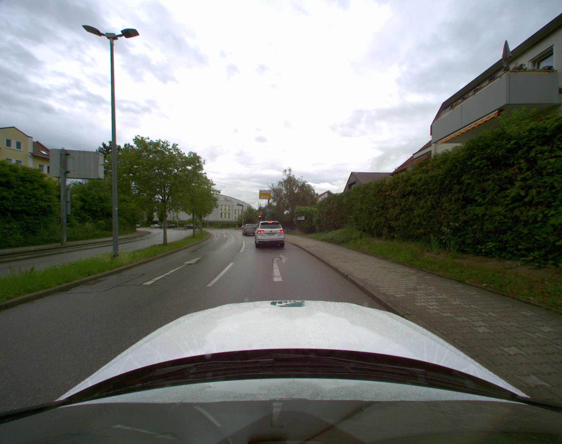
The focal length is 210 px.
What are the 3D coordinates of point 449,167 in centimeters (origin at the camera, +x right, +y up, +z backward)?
(436, 138, -558)

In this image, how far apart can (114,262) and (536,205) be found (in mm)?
11441

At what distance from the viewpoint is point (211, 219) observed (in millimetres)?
78596

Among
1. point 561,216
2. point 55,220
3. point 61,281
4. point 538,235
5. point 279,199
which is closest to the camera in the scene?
point 561,216

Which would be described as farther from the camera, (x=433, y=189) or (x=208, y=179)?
(x=208, y=179)

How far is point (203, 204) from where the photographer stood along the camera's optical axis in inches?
729

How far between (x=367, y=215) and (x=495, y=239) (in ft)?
19.0

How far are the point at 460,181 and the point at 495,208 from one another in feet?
3.61

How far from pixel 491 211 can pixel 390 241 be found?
444cm

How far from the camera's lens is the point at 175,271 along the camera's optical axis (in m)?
6.82

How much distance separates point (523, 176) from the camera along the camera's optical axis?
3983 millimetres

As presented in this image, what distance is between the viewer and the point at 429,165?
21.5ft

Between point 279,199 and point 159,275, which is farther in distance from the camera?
point 279,199

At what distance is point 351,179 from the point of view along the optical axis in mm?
38495

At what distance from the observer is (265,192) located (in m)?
35.3

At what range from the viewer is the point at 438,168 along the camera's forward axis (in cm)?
603

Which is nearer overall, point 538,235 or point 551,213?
point 551,213

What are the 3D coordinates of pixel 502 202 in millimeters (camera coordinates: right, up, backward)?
(4513, 373, -4369)

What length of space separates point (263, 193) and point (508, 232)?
3227 cm

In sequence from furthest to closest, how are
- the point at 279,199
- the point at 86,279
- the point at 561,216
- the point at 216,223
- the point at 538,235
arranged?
the point at 216,223, the point at 279,199, the point at 86,279, the point at 538,235, the point at 561,216

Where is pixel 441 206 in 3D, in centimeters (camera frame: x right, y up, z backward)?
(450, 41, -606)

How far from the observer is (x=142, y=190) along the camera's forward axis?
10.5m

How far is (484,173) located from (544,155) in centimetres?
101
